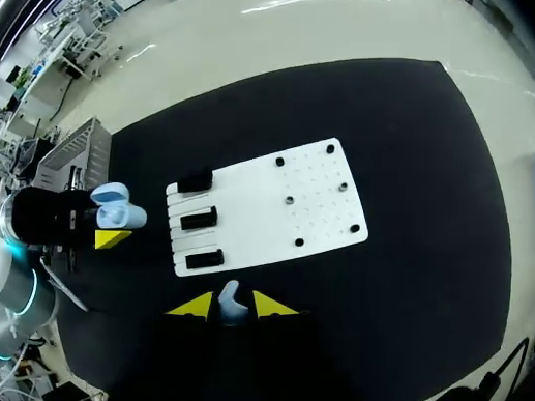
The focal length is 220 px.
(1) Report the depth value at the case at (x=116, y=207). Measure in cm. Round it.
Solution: The depth is 18 cm.
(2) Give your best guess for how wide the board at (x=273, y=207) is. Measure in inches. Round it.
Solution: My estimate is 6 in.
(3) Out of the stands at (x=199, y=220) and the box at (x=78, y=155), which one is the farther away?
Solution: My answer is the box.
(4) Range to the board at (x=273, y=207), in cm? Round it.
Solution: The depth is 31 cm.
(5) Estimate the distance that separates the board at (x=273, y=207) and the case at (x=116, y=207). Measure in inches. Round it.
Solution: Looks like 8 in.
